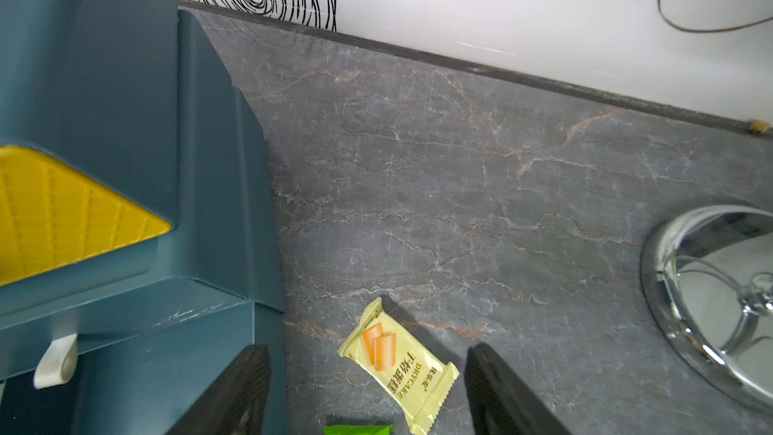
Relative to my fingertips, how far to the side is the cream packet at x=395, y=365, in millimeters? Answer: Best guess: 21 mm to the right.
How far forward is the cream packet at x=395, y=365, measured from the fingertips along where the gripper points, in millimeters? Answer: Roughly 91 mm.
